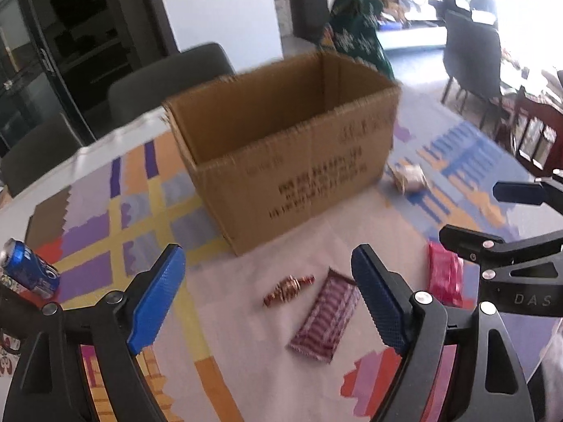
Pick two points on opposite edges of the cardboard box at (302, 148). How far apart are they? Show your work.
Real size ≈ 19.9 cm
Edges: (261, 67), (332, 205)
Apparent size = √((332 − 261)² + (205 − 67)²) = 155 px
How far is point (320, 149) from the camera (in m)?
0.229
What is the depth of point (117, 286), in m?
0.281
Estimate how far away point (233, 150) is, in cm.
36.8
